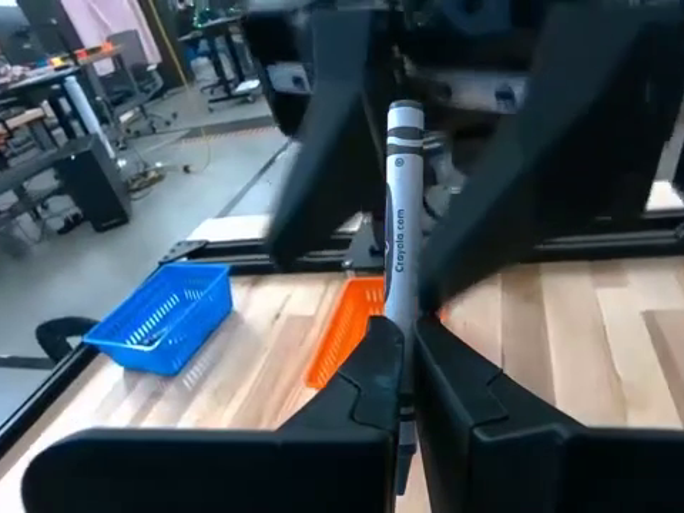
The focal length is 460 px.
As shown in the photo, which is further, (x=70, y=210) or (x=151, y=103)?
(x=151, y=103)

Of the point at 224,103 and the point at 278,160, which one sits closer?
the point at 278,160

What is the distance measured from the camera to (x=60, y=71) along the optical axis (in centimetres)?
381.0

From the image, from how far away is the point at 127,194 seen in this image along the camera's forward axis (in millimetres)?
3626

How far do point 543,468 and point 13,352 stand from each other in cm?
282.6

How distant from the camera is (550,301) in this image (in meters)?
0.48

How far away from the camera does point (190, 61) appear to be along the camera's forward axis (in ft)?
18.60

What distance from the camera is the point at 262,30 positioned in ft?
0.55

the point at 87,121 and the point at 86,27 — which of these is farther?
the point at 86,27

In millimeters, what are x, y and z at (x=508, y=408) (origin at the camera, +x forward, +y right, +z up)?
(63, 23, -21)

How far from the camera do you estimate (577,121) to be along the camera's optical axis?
99 millimetres

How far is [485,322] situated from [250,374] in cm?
25.8

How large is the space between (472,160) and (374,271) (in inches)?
16.38

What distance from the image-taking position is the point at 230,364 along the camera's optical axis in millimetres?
527

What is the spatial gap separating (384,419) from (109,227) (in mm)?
3779

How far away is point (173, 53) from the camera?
5.54 meters

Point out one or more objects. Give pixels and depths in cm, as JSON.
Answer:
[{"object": "grey crayon", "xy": [401, 214], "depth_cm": 10.4}]

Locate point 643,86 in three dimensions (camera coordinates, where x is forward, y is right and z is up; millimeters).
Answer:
(101, 68, 39)
